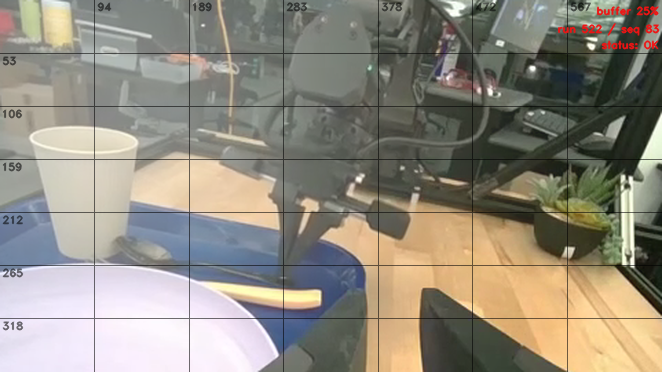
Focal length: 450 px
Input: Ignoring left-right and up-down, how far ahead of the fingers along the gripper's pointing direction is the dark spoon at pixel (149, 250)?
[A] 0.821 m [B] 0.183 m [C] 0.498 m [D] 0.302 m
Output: D
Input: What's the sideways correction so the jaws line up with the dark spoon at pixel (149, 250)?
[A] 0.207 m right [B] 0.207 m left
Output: B
